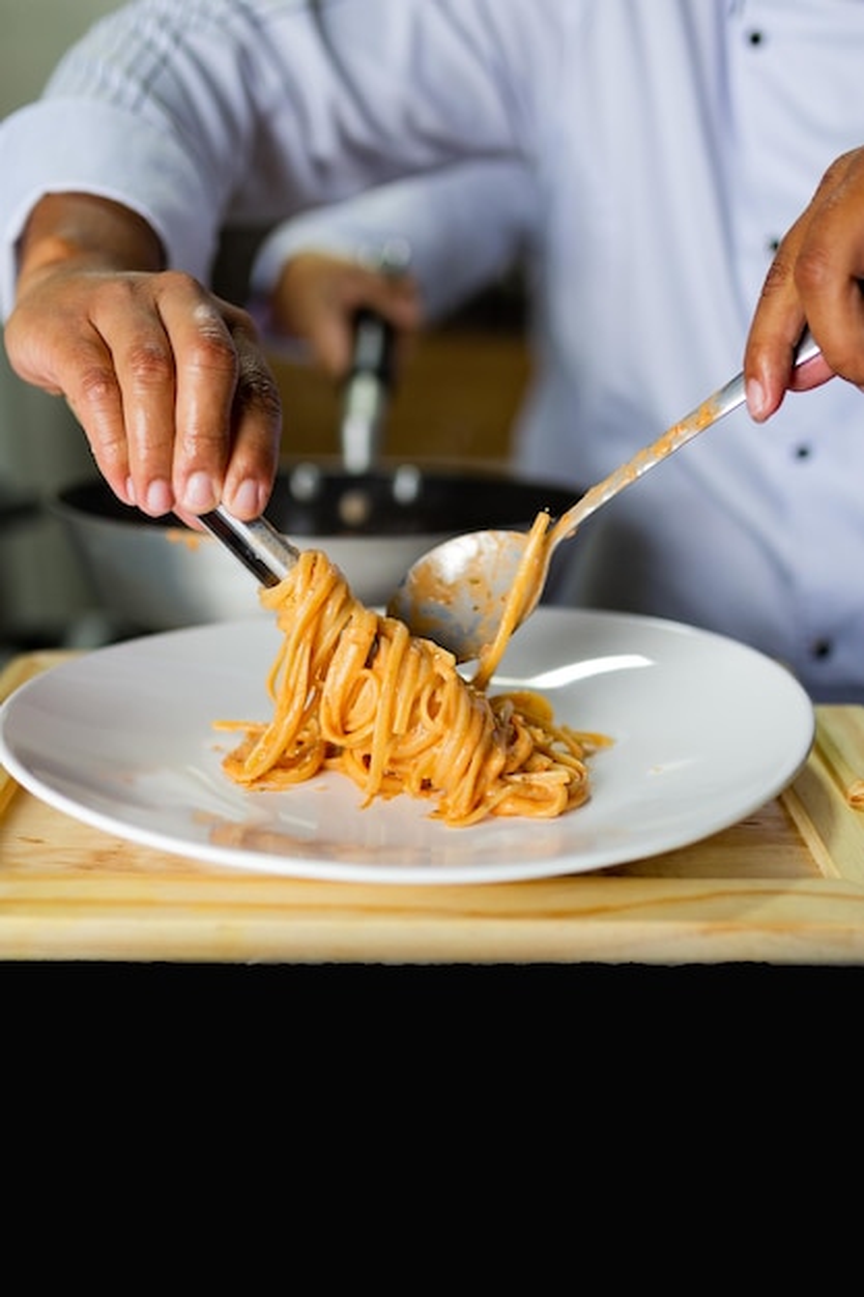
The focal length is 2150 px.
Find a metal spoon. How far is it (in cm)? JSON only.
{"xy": [496, 556], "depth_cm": 80.1}
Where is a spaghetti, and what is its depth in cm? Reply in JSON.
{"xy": [402, 709], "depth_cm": 74.7}
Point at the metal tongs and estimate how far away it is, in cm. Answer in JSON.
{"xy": [253, 543], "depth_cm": 75.3}
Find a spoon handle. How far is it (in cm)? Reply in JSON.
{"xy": [668, 444], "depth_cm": 75.0}
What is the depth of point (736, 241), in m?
1.04
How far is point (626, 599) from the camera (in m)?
1.12
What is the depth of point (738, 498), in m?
1.04
